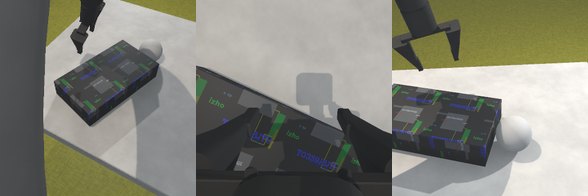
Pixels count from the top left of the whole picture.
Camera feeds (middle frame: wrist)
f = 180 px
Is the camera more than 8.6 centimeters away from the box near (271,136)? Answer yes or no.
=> yes
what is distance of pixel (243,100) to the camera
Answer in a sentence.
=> The camera sees pixel (243,100) at a depth of 19.9 centimeters.
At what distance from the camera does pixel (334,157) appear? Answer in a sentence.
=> The camera is separated from pixel (334,157) by 22.5 centimeters.
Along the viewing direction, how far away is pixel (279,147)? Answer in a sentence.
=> The distance from the camera to pixel (279,147) is 21.1 centimeters.
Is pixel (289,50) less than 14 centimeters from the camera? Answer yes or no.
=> no
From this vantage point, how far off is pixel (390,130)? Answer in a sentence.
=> From the viewpoint of this photo, pixel (390,130) is 29.5 centimeters away.
